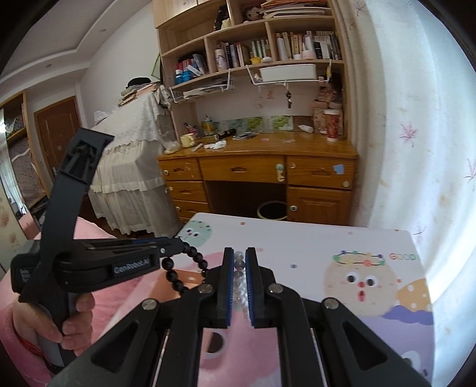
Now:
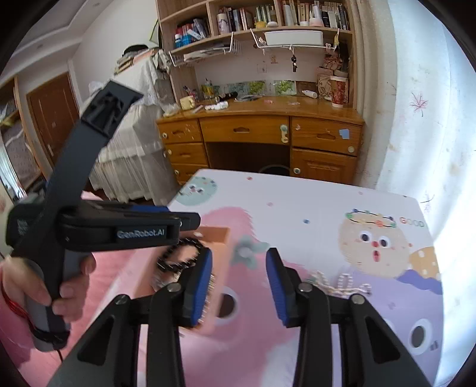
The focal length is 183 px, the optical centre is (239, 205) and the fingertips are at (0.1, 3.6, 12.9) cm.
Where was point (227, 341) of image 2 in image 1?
[215, 373]
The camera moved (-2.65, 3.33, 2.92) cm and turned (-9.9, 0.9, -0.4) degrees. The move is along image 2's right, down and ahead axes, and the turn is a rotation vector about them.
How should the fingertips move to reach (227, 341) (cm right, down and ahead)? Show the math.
Same point in image 1: (215, 373)
Lens distortion: too large to triangulate
Estimated depth ≈ 20.7 cm
Right of the camera ≈ -1.6 cm
Down from the camera ≈ 19.5 cm
From the fingertips = (right, down, depth) − fingertips = (-1.6, 19.5, 20.7) − (0.1, 3.6, 12.9) = (-1.7, 15.9, 7.8) cm
Between the fingers? no
